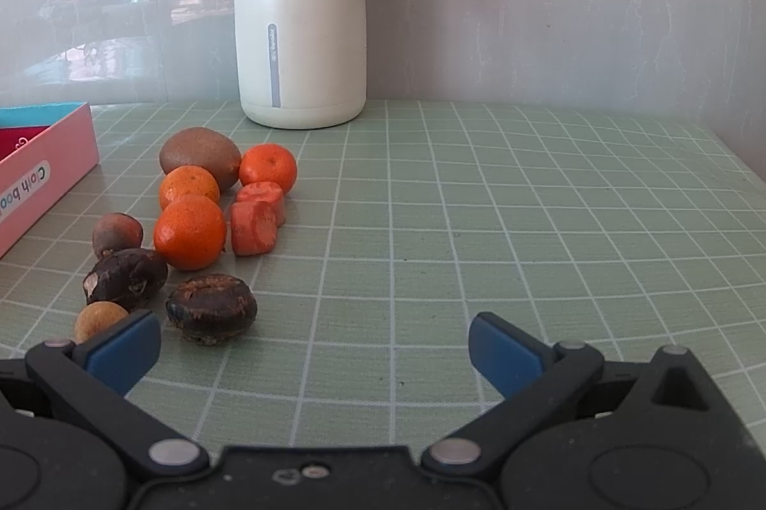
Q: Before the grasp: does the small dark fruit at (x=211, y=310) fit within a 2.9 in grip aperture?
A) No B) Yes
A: B
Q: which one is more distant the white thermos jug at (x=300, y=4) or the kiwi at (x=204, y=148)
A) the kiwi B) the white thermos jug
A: B
